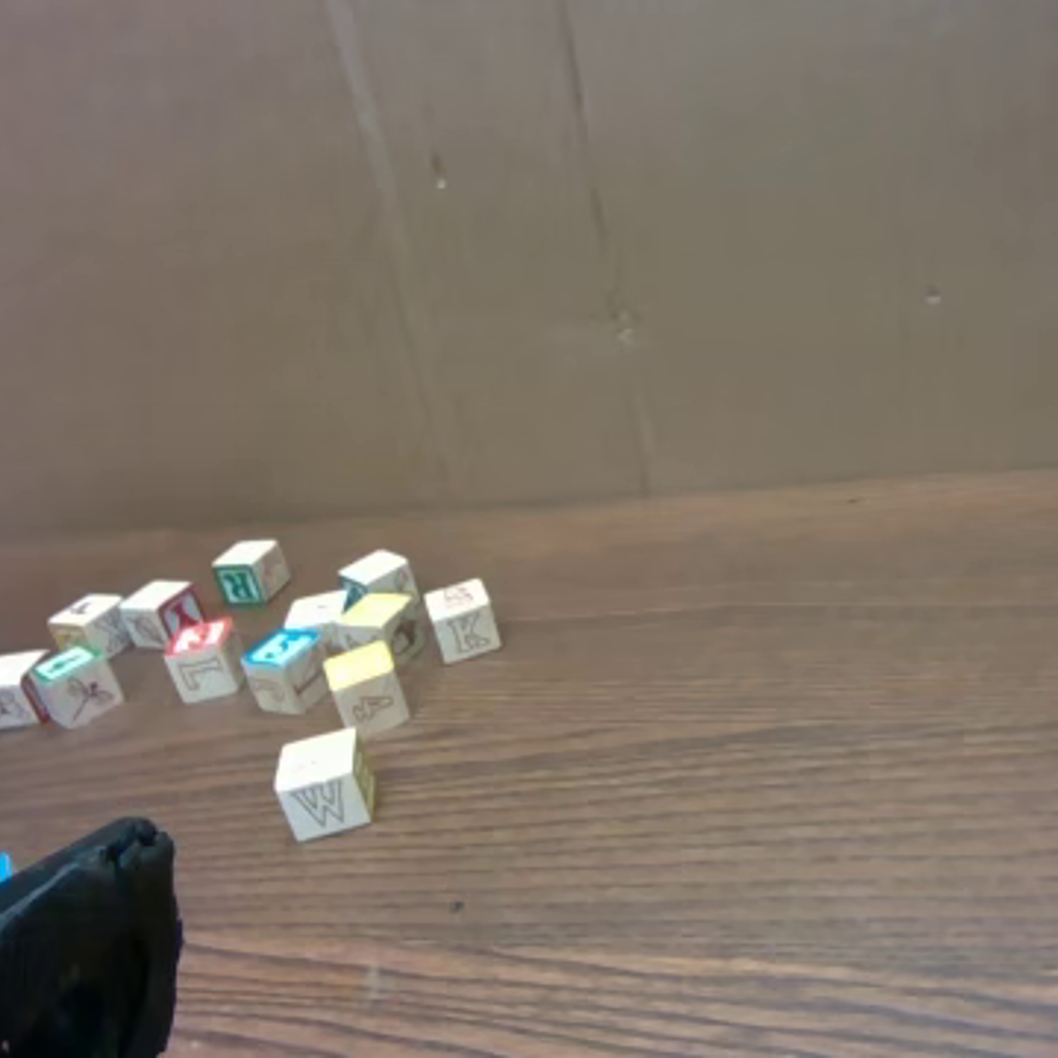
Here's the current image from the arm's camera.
width (the pale picture cube @ 201,650): 4 cm.
true distance the whitish wooden cube @ 324,780 to the pale picture cube @ 201,650: 16 cm.
